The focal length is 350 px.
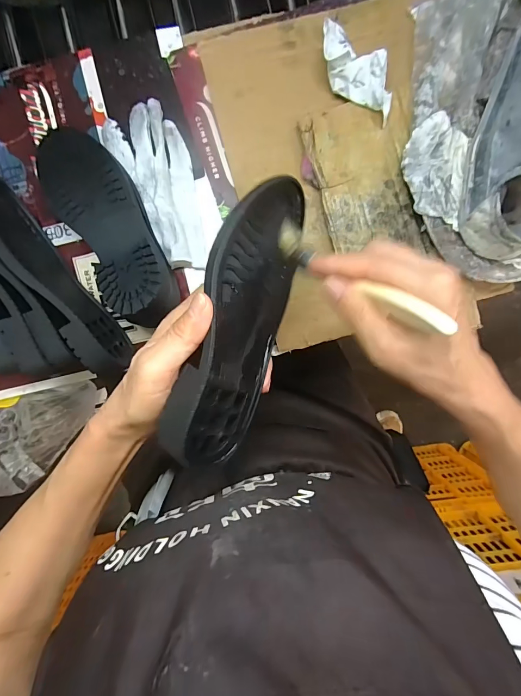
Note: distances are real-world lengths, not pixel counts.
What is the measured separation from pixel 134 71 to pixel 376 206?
28.6 centimetres

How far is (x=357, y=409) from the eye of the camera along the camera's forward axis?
47.7 cm

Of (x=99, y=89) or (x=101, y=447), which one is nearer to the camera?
(x=101, y=447)

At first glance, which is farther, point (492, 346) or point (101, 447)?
point (492, 346)

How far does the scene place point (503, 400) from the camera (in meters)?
0.243

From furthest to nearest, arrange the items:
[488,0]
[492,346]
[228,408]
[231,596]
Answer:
1. [492,346]
2. [488,0]
3. [228,408]
4. [231,596]

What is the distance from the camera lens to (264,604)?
159mm

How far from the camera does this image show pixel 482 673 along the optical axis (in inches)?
5.94

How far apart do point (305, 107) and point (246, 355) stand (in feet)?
0.908

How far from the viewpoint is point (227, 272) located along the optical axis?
233 mm

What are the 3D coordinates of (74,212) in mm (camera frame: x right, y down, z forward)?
(-185, -135, 349)

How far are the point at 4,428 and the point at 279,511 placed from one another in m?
1.030

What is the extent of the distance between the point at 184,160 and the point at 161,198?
4.8cm

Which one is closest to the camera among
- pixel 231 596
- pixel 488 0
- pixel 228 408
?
pixel 231 596

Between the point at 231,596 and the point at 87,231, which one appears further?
the point at 87,231

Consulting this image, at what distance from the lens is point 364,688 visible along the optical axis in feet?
0.456

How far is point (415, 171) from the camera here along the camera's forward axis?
339mm

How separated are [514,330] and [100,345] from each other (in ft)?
4.273

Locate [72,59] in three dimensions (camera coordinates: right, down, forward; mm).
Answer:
(-194, -298, 363)

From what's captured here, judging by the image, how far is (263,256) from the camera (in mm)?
256

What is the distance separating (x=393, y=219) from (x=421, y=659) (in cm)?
34.5

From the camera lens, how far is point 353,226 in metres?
0.357

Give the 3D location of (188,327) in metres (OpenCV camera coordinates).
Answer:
(-0.044, -0.013, 0.213)
